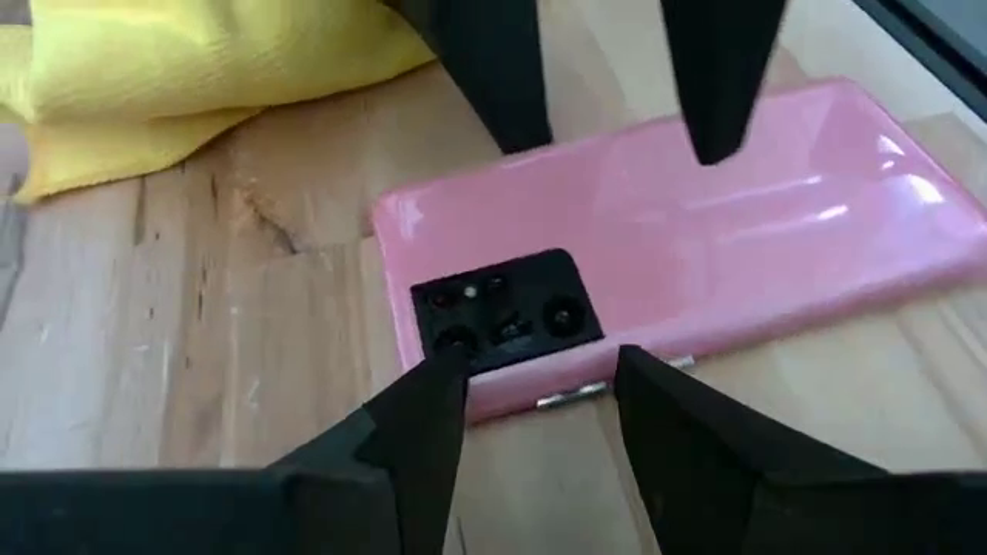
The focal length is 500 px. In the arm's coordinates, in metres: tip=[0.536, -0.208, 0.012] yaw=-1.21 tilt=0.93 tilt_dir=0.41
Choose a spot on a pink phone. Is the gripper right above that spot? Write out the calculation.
Pink phone: pixel (742, 248)
Going straight down, the gripper lands at: (543, 369)
Gap right in the image ≈ 0.047 m
Gap up in the image ≈ 0.025 m
Image right, in the arm's axes = (cos(yaw), sin(yaw)) = (cos(-1.21), sin(-1.21)) = (0.353, -0.936)
Image up, in the arm's axes = (-sin(yaw), cos(yaw)) = (0.936, 0.353)
Move = gap right * image right + gap up * image up = 0.047 * (0.353, -0.936) + 0.025 * (0.936, 0.353) = (0.040, -0.035) m
Goal = tip + move = (0.536, -0.208) + (0.040, -0.035) = (0.576, -0.243) m
Distance to move = sqrt(0.040^2 + (-0.035)^2) = 0.053 m
Lined up (within 0.02 m)? 0.053 >= 0.02, so no
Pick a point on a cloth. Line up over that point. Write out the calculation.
Cloth: pixel (134, 76)
Going straight down, the gripper lands at: (543, 369)
Gap right in the image ≈ -0.112 m
Gap up in the image ≈ 0.083 m
Image right, in the arm's axes = (cos(yaw), sin(yaw)) = (cos(-1.21), sin(-1.21)) = (0.353, -0.936)
Image up, in the arm's axes = (-sin(yaw), cos(yaw)) = (0.936, 0.353)
Move = gap right * image right + gap up * image up = -0.112 * (0.353, -0.936) + 0.083 * (0.936, 0.353) = (0.038, 0.134) m
Goal = tip + move = (0.536, -0.208) + (0.038, 0.134) = (0.574, -0.074) m
Distance to move = sqrt(0.038^2 + 0.134^2) = 0.139 m
Lined up to begin with (within 0.02 m)? 0.139 >= 0.02, so no
